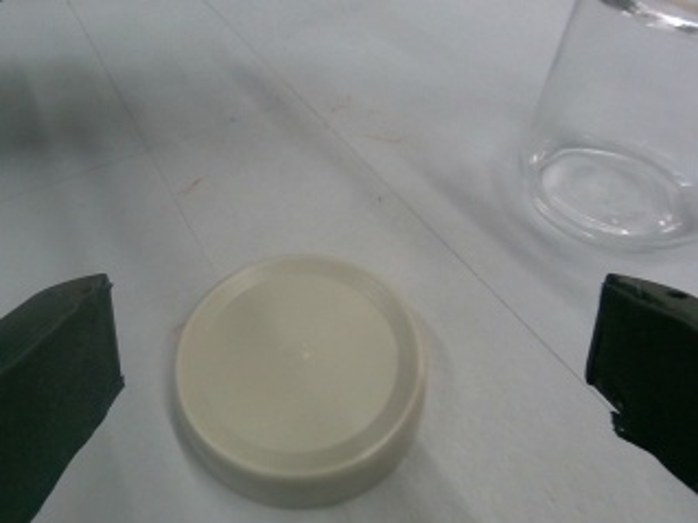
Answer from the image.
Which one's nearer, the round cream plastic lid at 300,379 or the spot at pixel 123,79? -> Of the round cream plastic lid at 300,379 and the spot at pixel 123,79, the one in front from the camera's view is the round cream plastic lid at 300,379.
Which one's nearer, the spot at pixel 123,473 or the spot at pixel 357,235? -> Of the spot at pixel 123,473 and the spot at pixel 357,235, the one in front from the camera's view is the spot at pixel 123,473.
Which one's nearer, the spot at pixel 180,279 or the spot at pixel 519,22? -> Of the spot at pixel 180,279 and the spot at pixel 519,22, the one in front from the camera's view is the spot at pixel 180,279.
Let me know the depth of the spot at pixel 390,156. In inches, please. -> The z-distance from the camera to the spot at pixel 390,156 is 9.8 inches.
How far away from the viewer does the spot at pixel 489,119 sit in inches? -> From where the picture was taken, the spot at pixel 489,119 is about 10.7 inches away.
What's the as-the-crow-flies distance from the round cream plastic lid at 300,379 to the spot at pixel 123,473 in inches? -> The segment joining the round cream plastic lid at 300,379 and the spot at pixel 123,473 has a length of 2.5 inches.
